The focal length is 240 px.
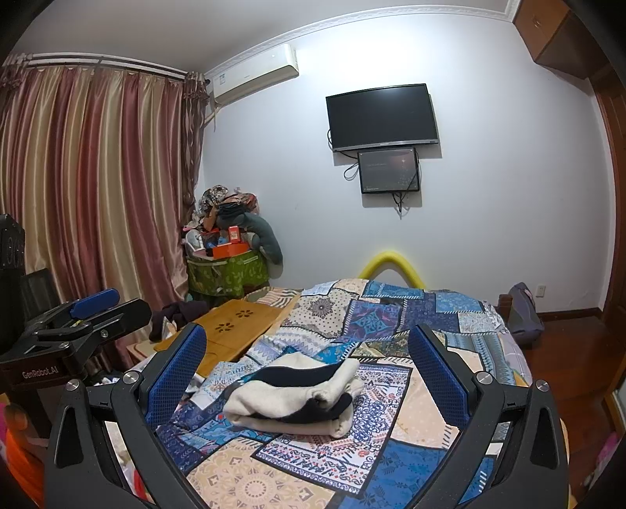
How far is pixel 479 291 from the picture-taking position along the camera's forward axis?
4.614 feet

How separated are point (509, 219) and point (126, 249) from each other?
2.666 meters

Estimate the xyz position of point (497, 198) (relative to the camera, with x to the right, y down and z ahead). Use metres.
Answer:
(1.285, -0.412, 1.212)

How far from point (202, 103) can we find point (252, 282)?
187.1cm

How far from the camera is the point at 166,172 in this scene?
173.3 cm

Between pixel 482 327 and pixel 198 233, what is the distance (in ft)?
6.767

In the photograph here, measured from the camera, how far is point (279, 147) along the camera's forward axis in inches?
70.53

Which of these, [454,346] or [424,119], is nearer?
[454,346]

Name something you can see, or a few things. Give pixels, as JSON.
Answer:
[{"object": "curtain", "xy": [98, 195]}, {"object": "bag", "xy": [522, 313]}]

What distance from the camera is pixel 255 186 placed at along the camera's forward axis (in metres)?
1.963

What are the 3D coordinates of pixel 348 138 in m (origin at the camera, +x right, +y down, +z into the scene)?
(0.290, -0.829, 1.488)

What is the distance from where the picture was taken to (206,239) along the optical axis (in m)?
1.917

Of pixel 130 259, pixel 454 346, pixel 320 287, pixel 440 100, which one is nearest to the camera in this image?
pixel 454 346

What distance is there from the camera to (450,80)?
3.611 feet

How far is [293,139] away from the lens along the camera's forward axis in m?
1.724

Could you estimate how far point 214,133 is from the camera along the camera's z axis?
202.6cm

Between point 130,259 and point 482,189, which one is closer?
point 482,189

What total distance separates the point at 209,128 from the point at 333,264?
71.20 inches
